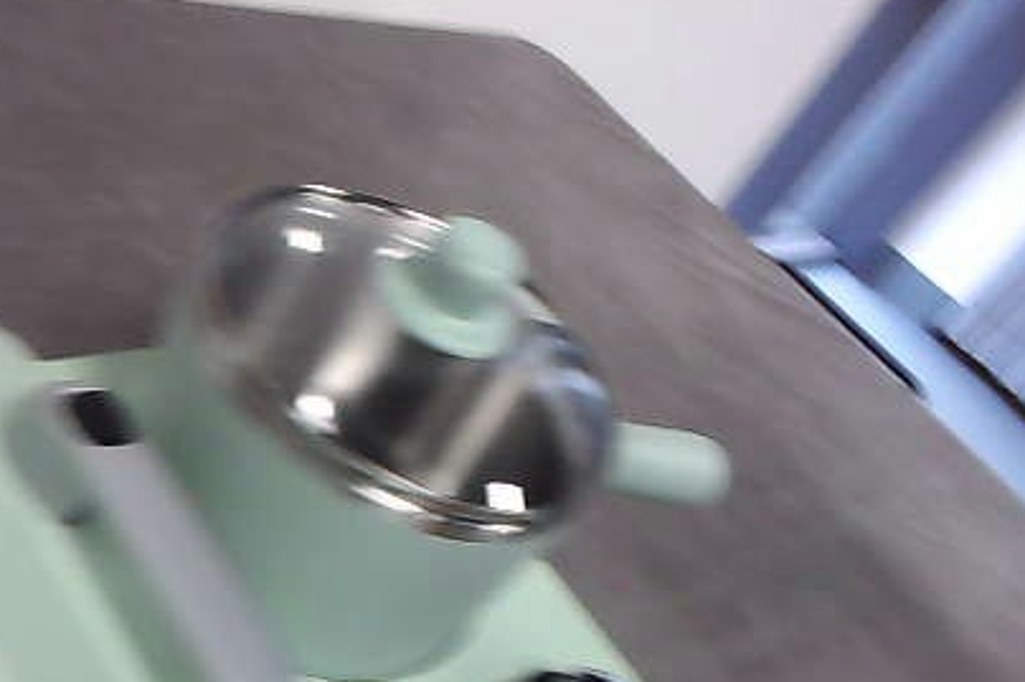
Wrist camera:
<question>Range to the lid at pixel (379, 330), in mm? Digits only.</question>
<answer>363</answer>
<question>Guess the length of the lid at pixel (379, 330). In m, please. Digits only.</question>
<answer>0.149</answer>
